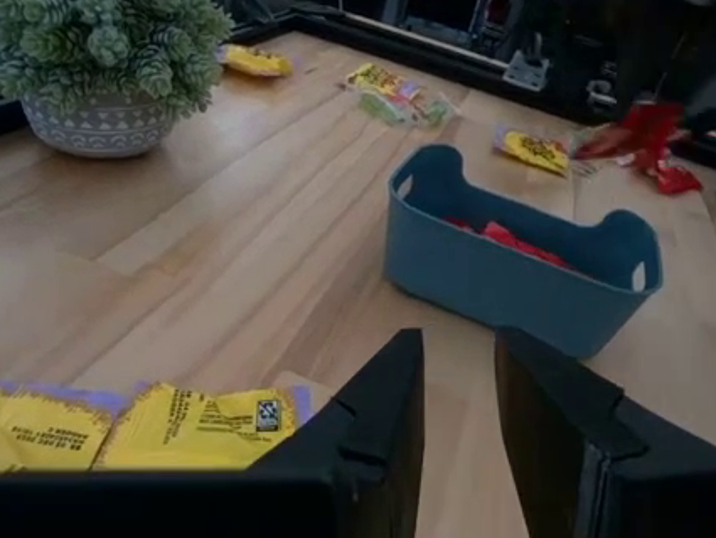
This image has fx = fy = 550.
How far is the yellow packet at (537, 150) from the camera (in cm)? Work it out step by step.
Physical size ≈ 7.6 cm
Edges: (496, 137), (568, 161)
Size in pixels = √((568 - 496)² + (161 - 137)²) = 76 px
Depth = focal length · physical size / size in pixels = 550 · 7.6 / 76 = 55.0 cm
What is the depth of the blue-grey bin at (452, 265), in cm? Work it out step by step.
Physical size ≈ 14.0 cm
Edges: (389, 207), (643, 299)
Size in pixels = √((643 - 389)² + (299 - 207)²) = 270 px
Depth = focal length · physical size / size in pixels = 550 · 14.0 / 270 = 28.5 cm
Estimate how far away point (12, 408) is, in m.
0.20
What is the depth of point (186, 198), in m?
0.35
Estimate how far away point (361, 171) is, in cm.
43.4
